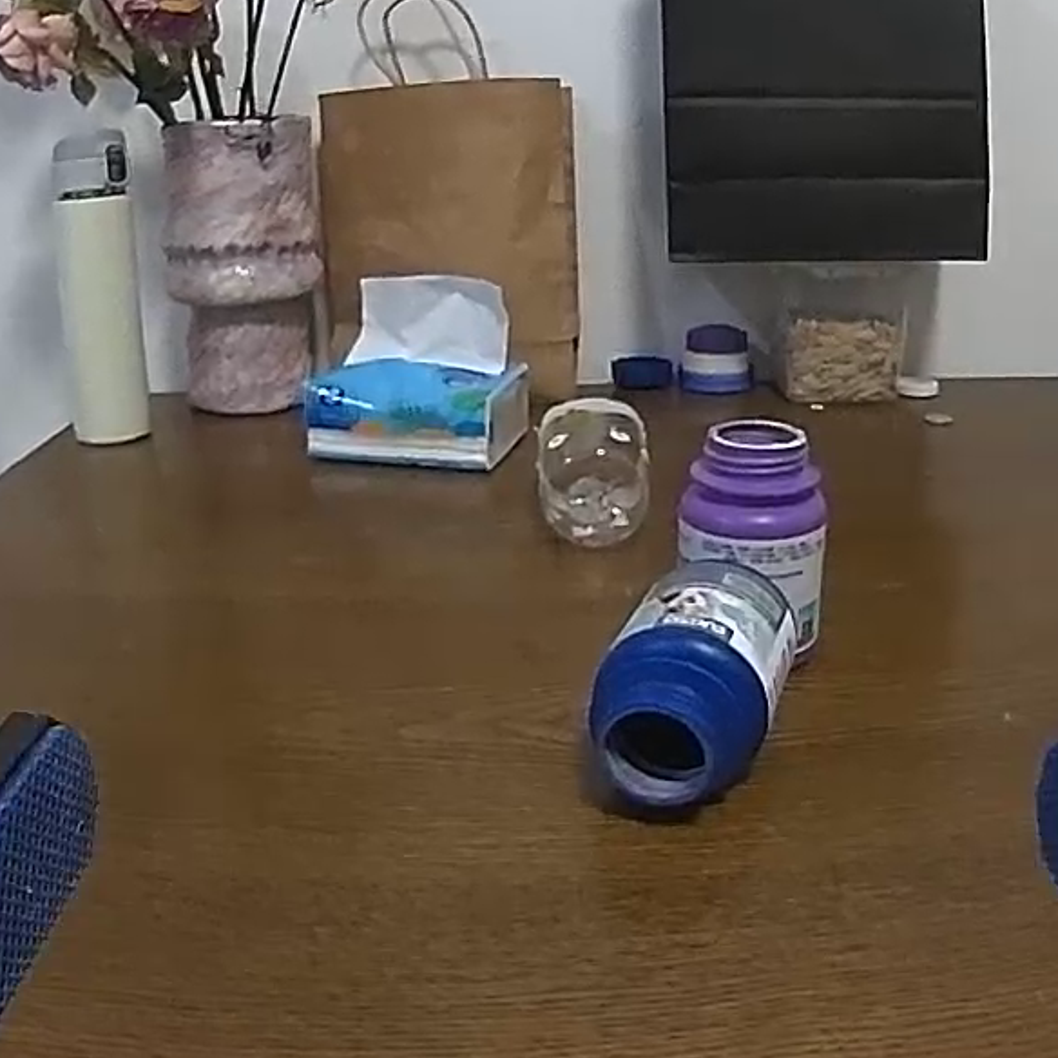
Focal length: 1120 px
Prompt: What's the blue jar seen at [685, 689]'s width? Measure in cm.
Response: ~6 centimeters.

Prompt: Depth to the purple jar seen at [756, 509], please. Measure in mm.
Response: ~443 millimeters.

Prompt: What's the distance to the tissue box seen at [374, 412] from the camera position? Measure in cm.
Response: ~73 centimeters.

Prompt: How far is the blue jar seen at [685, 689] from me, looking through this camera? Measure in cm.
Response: ~35 centimeters.

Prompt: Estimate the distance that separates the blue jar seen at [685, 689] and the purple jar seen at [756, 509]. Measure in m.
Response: ~0.11 meters.

